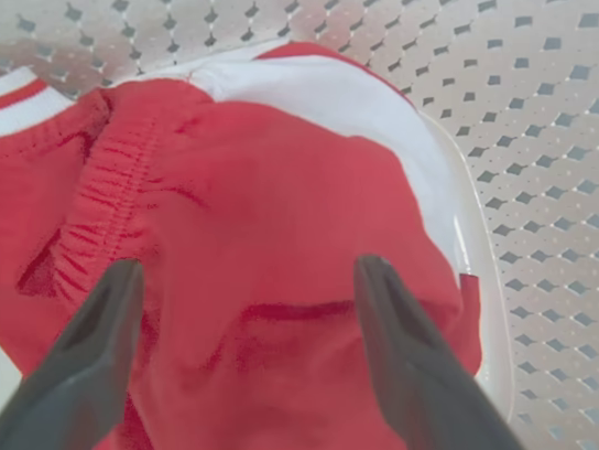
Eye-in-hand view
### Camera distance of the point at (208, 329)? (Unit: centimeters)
15.6 centimeters

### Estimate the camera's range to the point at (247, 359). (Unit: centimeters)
15.8 centimeters

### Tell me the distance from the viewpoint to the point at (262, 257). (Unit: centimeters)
15.9 centimeters

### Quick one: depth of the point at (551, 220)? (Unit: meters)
0.246 meters

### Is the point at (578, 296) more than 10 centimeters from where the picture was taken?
yes

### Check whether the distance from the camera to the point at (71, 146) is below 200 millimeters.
yes

